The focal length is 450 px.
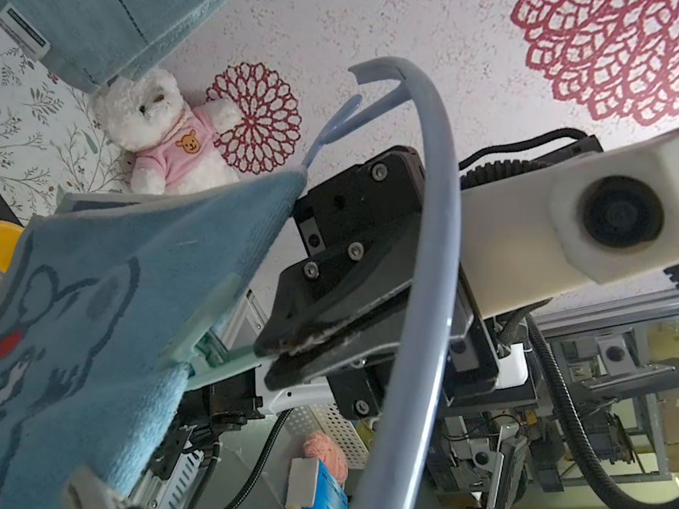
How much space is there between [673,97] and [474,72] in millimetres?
257

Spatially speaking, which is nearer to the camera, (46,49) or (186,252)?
(186,252)

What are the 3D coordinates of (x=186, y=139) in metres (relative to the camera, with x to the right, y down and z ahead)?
(-0.235, -0.161, 0.655)

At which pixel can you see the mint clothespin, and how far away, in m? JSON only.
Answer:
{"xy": [210, 325], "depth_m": 0.140}

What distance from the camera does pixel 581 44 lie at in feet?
2.152

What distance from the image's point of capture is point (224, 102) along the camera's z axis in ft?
2.270

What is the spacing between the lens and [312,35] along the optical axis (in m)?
0.662

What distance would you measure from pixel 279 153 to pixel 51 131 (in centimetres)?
34.1

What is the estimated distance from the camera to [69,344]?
155 millimetres

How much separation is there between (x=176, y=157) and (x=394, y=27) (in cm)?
35.2

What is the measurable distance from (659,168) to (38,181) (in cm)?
56.6

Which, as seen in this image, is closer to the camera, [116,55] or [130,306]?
[130,306]

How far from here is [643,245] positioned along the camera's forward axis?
0.143 meters

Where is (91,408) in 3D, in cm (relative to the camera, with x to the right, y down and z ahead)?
(-7.6, 4.4, 12.5)

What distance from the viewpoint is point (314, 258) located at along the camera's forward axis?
18.6 cm

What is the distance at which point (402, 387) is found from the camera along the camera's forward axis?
82mm

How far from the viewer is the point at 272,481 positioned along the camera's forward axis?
766 millimetres

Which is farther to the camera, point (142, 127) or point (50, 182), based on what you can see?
point (142, 127)
